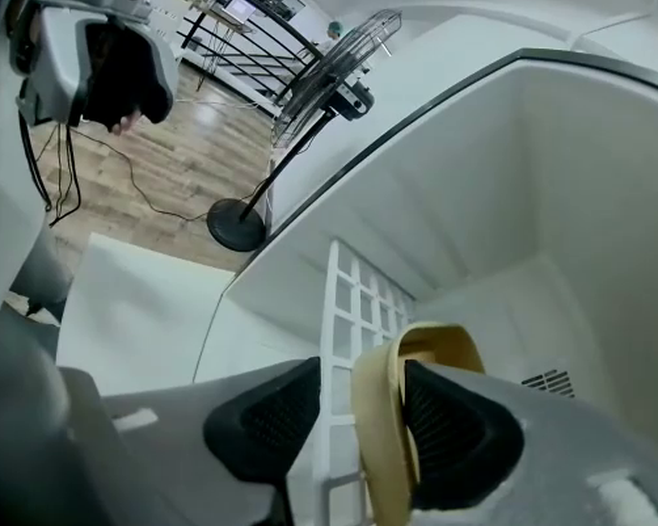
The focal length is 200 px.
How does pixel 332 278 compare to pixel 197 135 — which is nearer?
pixel 332 278

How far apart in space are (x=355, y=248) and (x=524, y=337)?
20.2cm

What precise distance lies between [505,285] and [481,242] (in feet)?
0.23

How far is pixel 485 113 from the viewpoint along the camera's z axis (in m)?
0.08

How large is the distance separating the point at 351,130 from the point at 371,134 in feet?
0.66

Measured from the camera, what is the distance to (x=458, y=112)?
0.294ft

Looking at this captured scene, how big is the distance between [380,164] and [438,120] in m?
0.05

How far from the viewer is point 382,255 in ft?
0.62

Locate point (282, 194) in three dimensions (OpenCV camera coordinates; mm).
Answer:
(-358, -510, 1457)

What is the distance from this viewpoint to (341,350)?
0.12m

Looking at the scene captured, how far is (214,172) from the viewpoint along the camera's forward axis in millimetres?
1389

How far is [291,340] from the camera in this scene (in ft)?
1.10

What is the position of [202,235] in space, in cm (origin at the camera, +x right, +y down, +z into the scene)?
(-78.2, -16.6, 114.2)

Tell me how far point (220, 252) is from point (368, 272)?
1.22 metres

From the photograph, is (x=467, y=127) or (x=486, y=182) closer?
(x=467, y=127)

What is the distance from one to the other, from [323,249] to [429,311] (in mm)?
164

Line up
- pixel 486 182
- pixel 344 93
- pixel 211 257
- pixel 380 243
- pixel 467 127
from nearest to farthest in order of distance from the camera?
pixel 467 127 → pixel 486 182 → pixel 380 243 → pixel 344 93 → pixel 211 257

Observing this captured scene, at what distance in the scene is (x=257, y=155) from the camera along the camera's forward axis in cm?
182.2

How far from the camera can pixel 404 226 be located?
0.16m

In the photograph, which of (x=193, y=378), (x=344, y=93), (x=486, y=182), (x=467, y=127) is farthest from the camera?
(x=344, y=93)

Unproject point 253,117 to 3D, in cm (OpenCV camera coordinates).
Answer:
(-95.9, -173.4, 205.3)

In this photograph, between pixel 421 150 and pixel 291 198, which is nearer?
pixel 421 150

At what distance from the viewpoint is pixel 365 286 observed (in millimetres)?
182
